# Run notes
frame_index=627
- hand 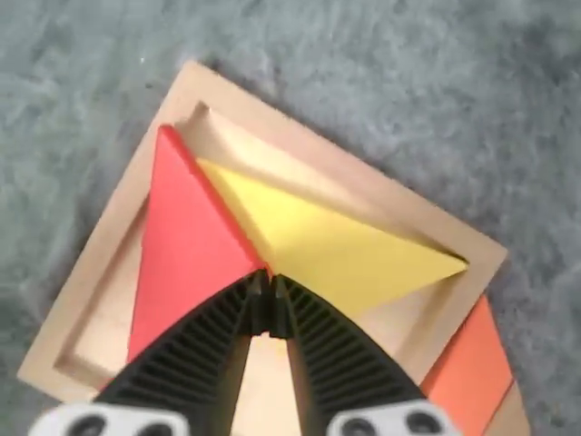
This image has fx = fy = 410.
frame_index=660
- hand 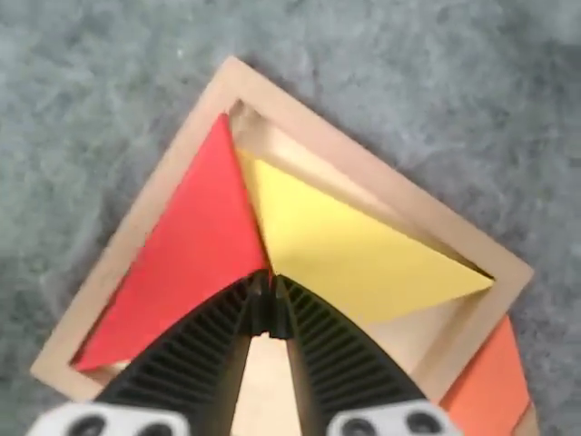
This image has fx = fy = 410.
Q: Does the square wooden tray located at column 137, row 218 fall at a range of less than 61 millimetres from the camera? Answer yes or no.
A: No.
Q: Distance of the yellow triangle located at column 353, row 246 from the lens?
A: Approx. 135 millimetres.
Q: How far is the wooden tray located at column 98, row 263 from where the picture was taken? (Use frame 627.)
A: Approx. 139 millimetres.
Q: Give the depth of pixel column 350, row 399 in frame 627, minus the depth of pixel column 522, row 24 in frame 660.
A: -53 millimetres.
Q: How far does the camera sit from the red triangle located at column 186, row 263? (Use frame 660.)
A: Approx. 135 millimetres.
